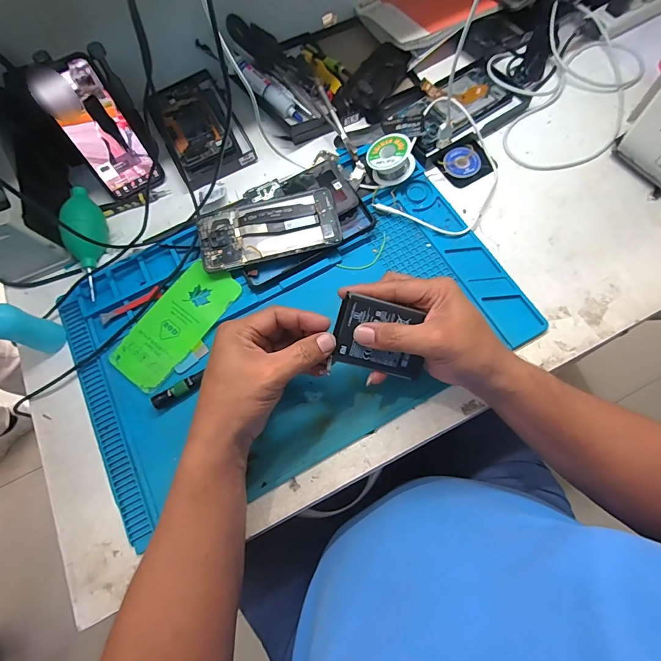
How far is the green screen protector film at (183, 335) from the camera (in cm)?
42.6
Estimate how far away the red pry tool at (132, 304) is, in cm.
43.8
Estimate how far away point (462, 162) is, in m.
0.47
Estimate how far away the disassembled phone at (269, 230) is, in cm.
43.5
